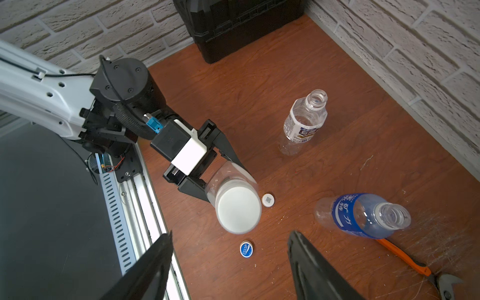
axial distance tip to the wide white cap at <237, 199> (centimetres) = 5.4
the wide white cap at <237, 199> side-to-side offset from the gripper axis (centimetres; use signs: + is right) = 0.4
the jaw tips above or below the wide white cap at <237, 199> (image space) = below
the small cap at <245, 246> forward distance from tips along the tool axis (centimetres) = 19.3
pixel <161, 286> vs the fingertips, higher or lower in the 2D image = lower
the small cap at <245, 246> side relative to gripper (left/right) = right
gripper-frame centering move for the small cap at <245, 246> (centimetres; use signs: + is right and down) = [3.1, 28.0]
